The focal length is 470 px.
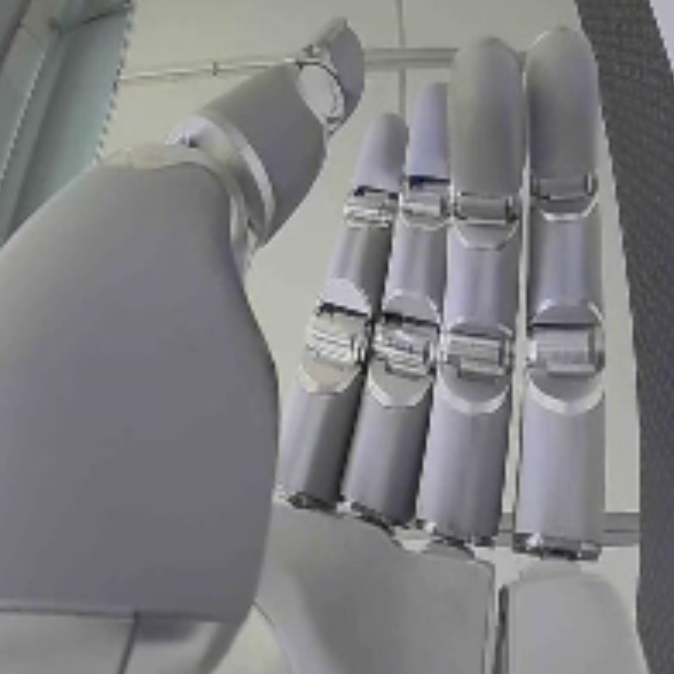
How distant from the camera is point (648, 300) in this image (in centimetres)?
30.9

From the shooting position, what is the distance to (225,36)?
4.007 ft

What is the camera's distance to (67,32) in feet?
5.793

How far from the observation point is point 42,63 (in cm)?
173.4

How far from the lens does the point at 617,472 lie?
886 mm

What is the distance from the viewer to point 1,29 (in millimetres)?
1476

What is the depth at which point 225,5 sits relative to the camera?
1239 mm

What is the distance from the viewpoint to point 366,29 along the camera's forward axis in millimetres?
1122

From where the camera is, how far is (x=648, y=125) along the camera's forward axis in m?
0.275

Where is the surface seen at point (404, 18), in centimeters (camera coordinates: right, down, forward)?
(20.0, -66.5, 112.2)
